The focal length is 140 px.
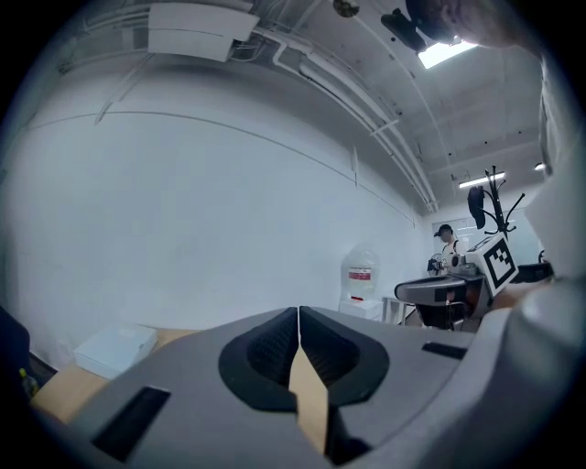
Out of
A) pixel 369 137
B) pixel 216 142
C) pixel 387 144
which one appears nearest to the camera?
pixel 216 142

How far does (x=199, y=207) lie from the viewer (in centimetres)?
70.8

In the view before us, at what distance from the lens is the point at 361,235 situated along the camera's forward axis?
4.772 ft

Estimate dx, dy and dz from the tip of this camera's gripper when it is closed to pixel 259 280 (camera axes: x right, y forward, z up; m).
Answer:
(-0.234, 0.732, -0.229)

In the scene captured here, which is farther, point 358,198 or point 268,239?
point 358,198

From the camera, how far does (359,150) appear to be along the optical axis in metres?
1.771

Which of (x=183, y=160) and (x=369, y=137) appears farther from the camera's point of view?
(x=369, y=137)

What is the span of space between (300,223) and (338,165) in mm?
909

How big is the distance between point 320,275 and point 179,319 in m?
1.020

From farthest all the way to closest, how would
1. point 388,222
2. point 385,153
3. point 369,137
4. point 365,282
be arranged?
1. point 385,153
2. point 369,137
3. point 388,222
4. point 365,282

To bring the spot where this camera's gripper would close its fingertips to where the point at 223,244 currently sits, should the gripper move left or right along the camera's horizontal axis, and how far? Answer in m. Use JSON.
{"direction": "left", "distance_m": 0.428}

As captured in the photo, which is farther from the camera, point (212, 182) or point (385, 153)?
point (385, 153)

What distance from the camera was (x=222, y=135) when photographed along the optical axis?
0.810 meters

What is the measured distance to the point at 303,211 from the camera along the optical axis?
108.6cm

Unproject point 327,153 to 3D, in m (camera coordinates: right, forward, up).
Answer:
(0.349, 1.354, 0.904)

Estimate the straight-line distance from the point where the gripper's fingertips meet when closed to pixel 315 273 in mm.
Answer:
1004

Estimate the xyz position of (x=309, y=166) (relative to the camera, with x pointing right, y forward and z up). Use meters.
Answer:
(0.136, 1.189, 0.647)

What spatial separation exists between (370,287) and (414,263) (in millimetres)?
2528

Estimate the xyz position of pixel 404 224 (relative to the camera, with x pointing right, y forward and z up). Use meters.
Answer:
(2.185, 2.352, 0.232)

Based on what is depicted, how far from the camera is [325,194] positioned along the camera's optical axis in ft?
4.070

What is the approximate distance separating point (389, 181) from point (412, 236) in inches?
56.07

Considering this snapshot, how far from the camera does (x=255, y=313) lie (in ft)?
2.613

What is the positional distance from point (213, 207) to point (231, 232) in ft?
0.605

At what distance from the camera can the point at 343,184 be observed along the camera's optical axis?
141.6 cm

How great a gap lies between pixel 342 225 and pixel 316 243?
38.8cm

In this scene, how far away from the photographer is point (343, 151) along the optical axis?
5.033ft

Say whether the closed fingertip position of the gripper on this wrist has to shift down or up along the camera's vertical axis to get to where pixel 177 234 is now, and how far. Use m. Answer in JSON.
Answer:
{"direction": "up", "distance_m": 0.067}
